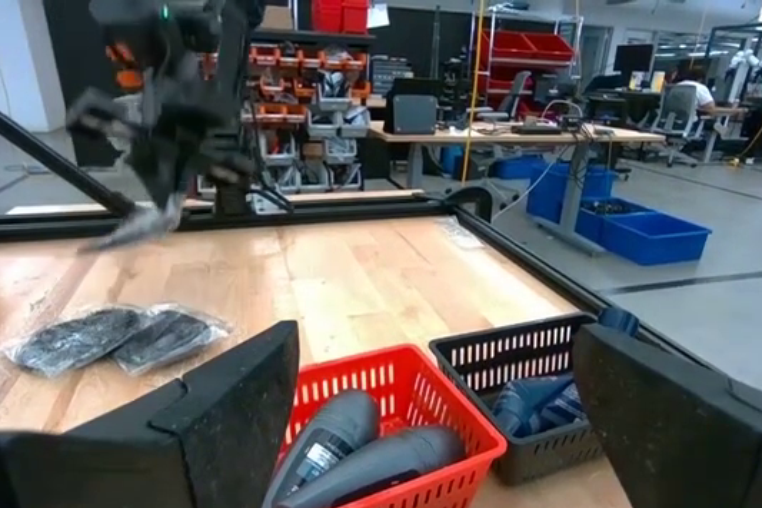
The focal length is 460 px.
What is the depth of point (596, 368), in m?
0.093
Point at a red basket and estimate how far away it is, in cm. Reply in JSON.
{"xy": [393, 372], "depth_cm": 32.4}
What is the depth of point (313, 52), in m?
2.173
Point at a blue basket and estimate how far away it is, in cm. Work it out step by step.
Location: (651, 236)
Opposite edges: (601, 238), (706, 238)
Span in the image = 706 - 601 = 105 px
Real span: about 63.1 cm
Depth = focal length * real span / span in the image = 460 * 63.1 / 105 = 276.4 cm
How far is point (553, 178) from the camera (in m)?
3.317
